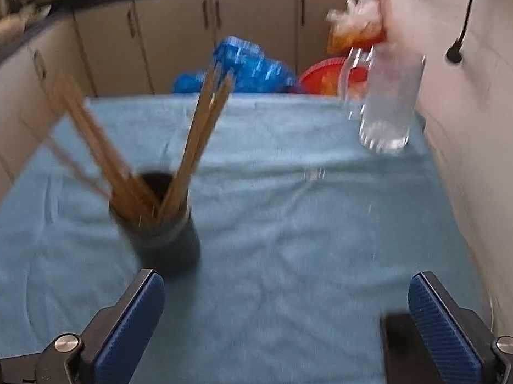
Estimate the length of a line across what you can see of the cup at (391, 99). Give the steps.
Physical size ≈ 7.4 cm
Endpoints: (365, 93), (414, 104)
Size in pixels = √((414 - 365)² + (104 - 93)²) = 50 px
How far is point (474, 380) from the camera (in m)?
0.07
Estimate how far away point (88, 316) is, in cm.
31.0
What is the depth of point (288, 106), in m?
0.60
